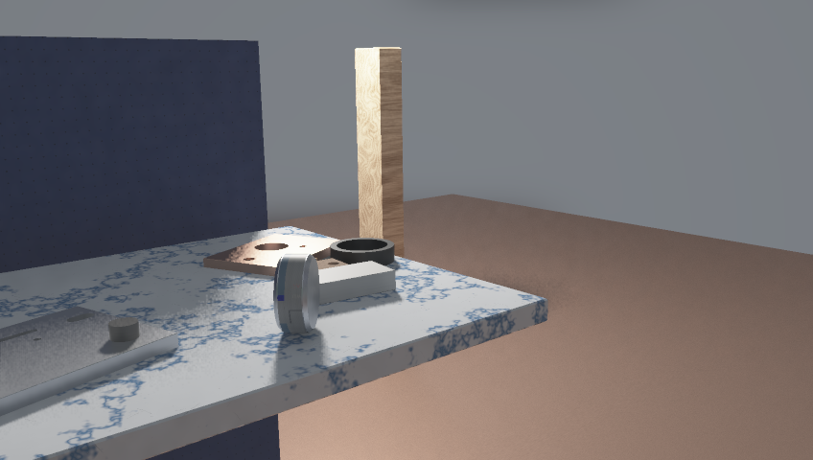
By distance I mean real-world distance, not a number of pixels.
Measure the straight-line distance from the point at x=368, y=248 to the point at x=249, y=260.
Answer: 182 mm
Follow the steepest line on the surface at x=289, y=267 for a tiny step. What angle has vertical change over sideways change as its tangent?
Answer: 34°
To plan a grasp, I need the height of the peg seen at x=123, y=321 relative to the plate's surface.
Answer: 16 mm
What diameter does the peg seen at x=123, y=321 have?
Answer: 29 mm
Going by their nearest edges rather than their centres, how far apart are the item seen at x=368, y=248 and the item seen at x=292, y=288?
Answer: 216 mm
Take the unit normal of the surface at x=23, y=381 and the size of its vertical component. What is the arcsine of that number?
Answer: 90°
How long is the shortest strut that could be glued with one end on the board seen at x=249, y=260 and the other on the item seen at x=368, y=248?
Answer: 12 mm
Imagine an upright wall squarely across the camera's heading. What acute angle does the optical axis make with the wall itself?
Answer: 78°
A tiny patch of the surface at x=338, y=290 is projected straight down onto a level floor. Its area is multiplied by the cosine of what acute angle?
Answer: 90°
